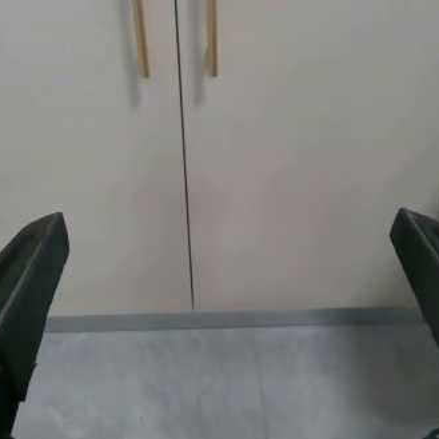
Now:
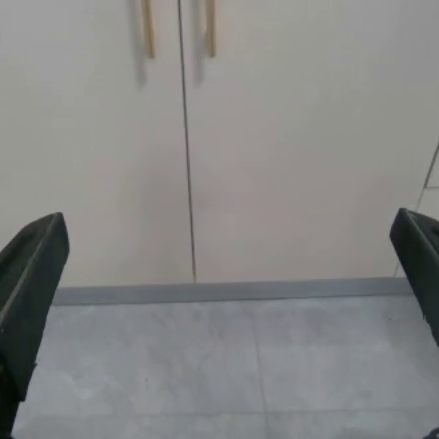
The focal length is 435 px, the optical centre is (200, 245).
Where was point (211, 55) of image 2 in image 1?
[212, 74]
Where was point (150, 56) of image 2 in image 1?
[144, 75]
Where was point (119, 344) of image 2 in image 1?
[112, 377]
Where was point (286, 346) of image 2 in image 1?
[291, 379]
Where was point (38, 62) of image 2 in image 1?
[19, 81]
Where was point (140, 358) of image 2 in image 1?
[135, 392]
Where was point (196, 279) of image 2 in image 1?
[195, 308]
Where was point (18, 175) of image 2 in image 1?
[0, 202]
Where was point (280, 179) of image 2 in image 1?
[287, 206]
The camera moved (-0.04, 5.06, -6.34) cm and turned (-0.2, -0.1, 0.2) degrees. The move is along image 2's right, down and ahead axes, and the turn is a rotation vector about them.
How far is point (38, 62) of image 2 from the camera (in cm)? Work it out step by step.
In image 1: (19, 81)
Lens distortion: small
Without the rotation = (19, 81) rotated by (0.2, 0.1, -0.2) degrees = (19, 80)
Disparity in x = 19 - 38 = -19 px
Pixels from centre = 19 - 200 = -181 px
Depth = (focal length · move right - pixels from centre · move ahead) / disparity = (435 · (-0.04) - (-181) · (-6.34)) / (-19) = (-17.4 - 1147.54) / (-19) = -1164.94 / (-19) = 61.3 cm
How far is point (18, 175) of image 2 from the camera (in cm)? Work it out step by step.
In image 1: (0, 202)
Lens distortion: small
Without the rotation = (0, 202) rotated by (0.2, 0.1, -0.2) degrees = (1, 201)
Disparity in y = 201 - 175 = 26 px
Pixels from centre = 201 - 245 = -44 px
Depth = (focal length · move down - pixels from centre · move ahead) / disparity = (435 · 5.06 - (-44) · (-6.34)) / 26 = (2201.1 - 278.96) / 26 = 1922.14 / 26 = 73.9 cm
